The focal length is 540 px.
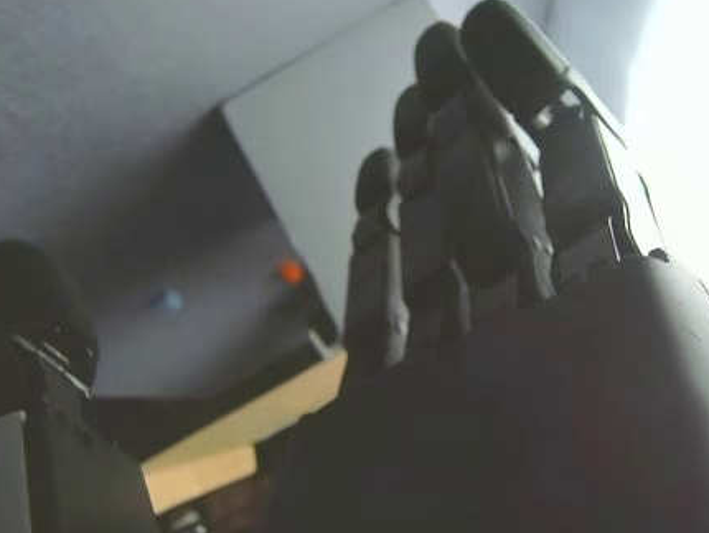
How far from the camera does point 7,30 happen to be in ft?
0.777

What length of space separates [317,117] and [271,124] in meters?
0.028

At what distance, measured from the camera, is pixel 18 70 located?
0.256 m

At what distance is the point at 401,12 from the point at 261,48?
86 mm

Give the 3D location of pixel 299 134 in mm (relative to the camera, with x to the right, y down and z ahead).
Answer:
(-32, -77, 316)

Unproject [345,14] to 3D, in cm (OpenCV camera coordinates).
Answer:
(-0.5, -14.7, 31.4)

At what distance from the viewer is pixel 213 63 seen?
30.3 cm

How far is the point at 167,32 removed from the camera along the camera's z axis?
0.273m

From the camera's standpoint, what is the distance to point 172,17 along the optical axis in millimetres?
267

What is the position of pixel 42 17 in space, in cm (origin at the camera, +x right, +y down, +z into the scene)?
(-13.3, -10.6, 23.8)

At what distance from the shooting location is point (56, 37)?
250 mm

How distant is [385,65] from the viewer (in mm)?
316

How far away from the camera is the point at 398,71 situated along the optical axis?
313 mm

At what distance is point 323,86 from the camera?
0.321 meters

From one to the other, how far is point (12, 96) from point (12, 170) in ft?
0.182
